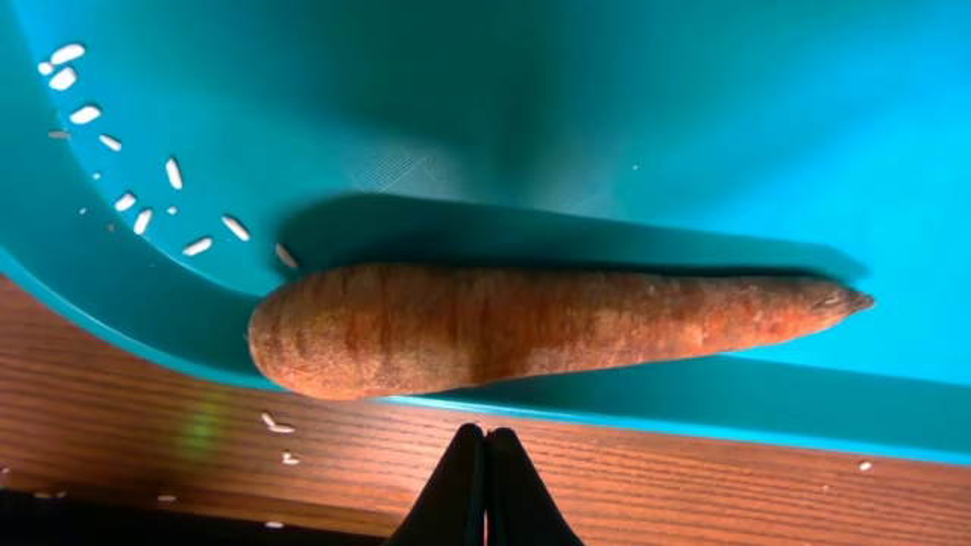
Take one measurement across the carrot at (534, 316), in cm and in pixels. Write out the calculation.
Physical size ≈ 12.0 cm
Edges: (251, 341), (849, 289)
Apparent size = √((849 - 251)² + (341 - 289)²) = 600 px
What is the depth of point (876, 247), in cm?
10.1
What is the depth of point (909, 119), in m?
0.084
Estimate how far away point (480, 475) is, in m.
0.074
